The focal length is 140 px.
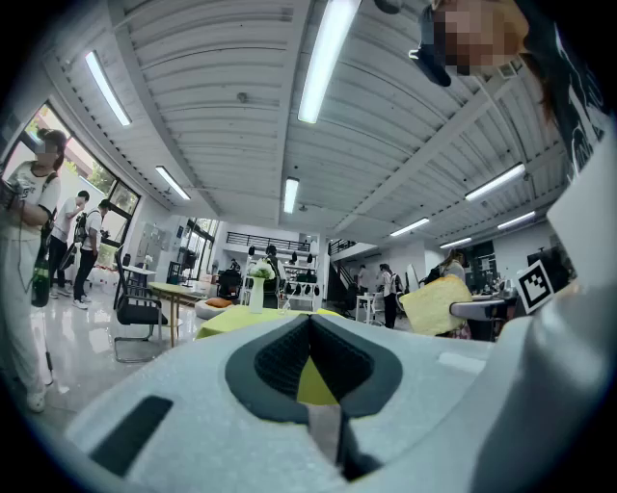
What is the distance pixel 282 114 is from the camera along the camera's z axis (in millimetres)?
1255

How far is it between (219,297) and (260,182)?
3.037m

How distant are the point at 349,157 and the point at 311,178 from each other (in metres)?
0.818

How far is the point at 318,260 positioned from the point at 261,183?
8.639 feet

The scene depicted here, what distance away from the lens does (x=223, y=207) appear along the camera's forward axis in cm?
387.1

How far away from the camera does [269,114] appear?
1402 millimetres

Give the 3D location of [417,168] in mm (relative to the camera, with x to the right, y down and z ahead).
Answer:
(1640, -1137, 1731)

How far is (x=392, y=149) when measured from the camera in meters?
1.721

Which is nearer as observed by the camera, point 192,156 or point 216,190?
point 192,156

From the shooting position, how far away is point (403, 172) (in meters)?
1.976

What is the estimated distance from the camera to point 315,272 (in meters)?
4.032

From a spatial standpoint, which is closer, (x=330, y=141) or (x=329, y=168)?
(x=330, y=141)

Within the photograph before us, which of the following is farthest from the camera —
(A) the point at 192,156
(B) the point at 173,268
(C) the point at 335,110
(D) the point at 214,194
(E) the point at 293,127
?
(B) the point at 173,268

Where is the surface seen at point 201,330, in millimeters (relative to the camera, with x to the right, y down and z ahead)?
(-411, 338, 438)

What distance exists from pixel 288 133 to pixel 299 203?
185.7 cm

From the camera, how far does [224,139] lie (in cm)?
172.7

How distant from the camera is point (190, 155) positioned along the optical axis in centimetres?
194.7

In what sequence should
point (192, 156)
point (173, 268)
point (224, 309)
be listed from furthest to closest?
point (173, 268), point (224, 309), point (192, 156)

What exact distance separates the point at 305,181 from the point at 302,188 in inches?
8.82

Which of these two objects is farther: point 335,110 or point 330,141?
point 330,141

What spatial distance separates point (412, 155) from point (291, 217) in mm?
3302

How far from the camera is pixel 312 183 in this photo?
8.891 ft

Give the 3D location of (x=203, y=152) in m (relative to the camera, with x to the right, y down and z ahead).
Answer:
(-1.785, -1.562, 1.929)
